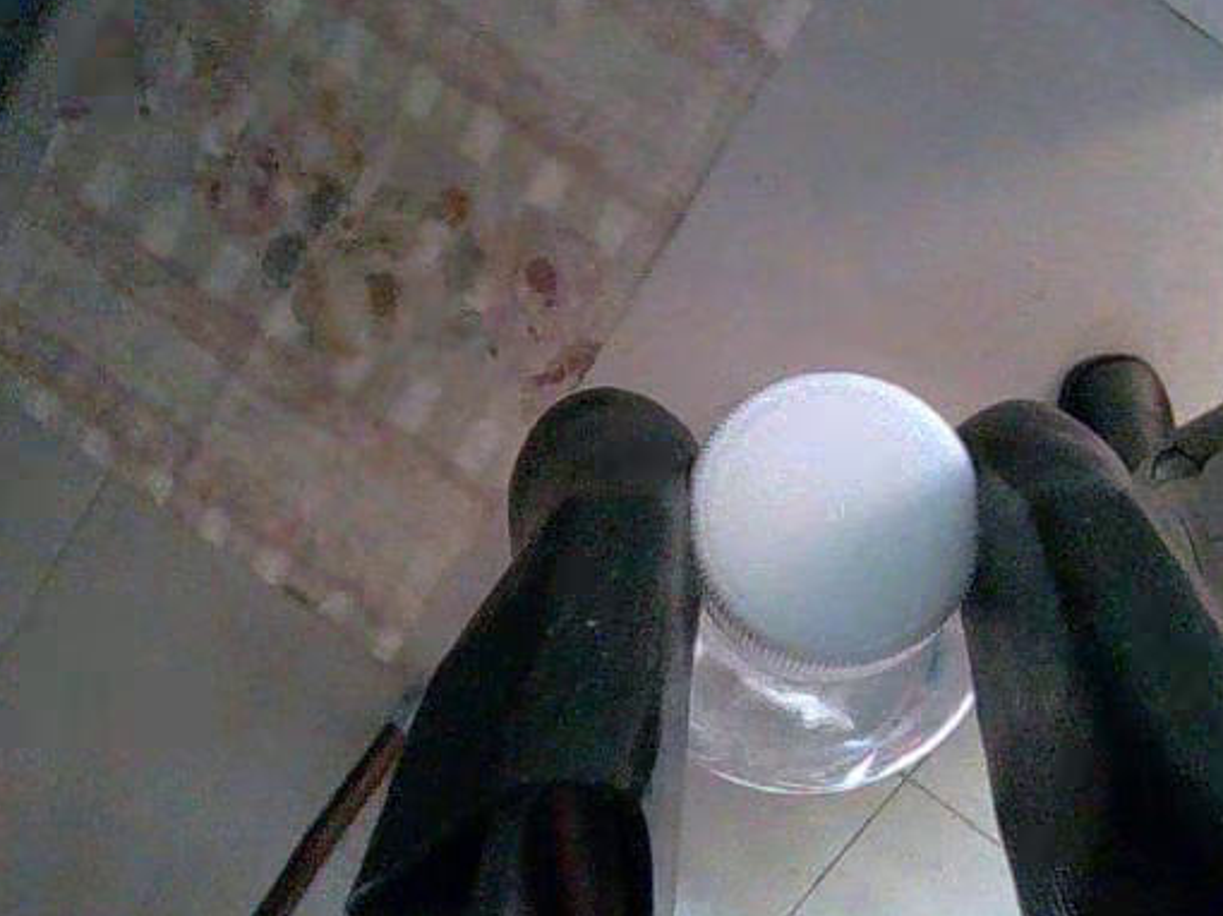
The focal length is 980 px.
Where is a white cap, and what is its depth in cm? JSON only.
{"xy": [835, 526], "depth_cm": 8.6}
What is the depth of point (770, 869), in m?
0.703
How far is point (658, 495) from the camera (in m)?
0.080
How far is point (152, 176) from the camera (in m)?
0.697
